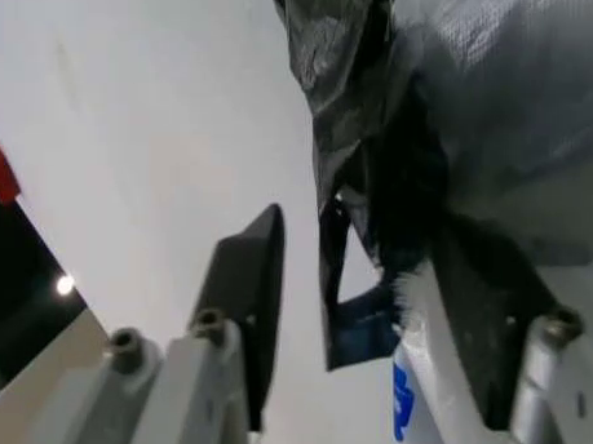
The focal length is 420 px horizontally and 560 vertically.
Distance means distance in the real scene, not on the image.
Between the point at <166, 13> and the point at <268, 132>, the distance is 0.09 metres.
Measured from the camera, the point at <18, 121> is 0.62 metres away.
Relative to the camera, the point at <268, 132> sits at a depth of 0.21 metres.
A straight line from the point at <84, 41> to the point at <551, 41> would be 0.35 metres long.
